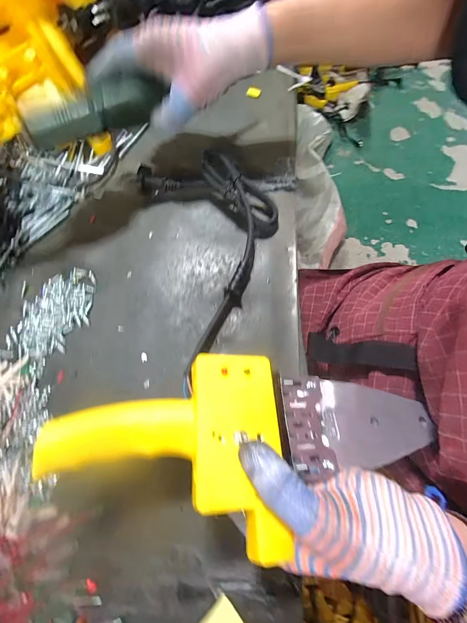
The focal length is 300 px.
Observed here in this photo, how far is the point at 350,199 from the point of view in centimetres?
124.3

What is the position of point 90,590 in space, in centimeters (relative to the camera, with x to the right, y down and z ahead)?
(-11.2, 21.9, 23.2)

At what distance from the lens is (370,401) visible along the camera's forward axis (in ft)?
0.861

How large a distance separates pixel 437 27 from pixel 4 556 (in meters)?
0.568

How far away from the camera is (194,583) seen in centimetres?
23.1

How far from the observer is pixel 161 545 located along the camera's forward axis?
0.787ft

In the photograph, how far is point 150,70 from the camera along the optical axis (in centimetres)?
27.0

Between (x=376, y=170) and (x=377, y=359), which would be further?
(x=376, y=170)

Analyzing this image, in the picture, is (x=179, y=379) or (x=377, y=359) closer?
(x=179, y=379)

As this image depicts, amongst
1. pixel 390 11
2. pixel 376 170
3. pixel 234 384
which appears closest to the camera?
pixel 234 384

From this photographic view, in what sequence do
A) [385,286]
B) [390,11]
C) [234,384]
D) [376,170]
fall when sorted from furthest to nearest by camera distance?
[376,170]
[385,286]
[390,11]
[234,384]

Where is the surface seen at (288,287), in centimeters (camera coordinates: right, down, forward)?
(5.7, -2.5, 30.7)

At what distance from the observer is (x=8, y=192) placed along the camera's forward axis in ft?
1.090

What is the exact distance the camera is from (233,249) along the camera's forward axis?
12.79 inches

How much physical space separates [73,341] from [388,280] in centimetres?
40.1

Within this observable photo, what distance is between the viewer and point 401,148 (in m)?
1.373

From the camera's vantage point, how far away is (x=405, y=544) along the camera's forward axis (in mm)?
169

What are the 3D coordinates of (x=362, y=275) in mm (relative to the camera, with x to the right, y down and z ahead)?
(202, -56, 464)

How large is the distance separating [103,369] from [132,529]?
136mm

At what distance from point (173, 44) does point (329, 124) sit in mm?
1308

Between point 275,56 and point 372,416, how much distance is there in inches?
13.45

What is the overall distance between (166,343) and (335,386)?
163mm
